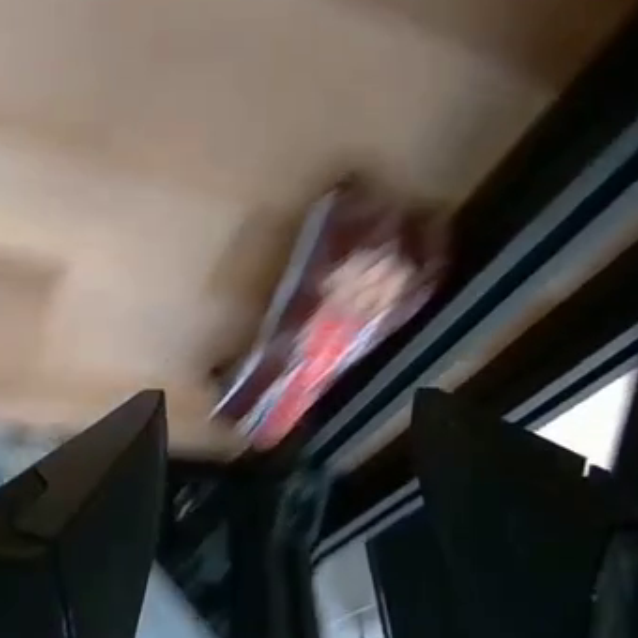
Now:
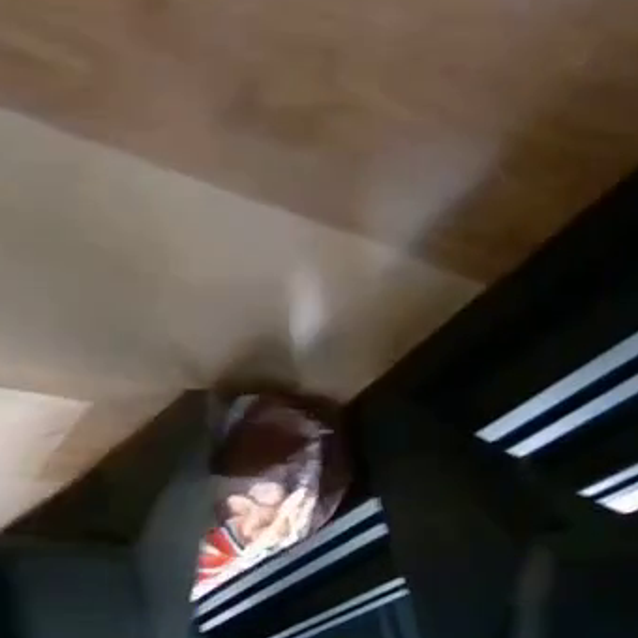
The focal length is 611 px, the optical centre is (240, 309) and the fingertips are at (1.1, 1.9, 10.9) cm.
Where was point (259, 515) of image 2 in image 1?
[366, 295]
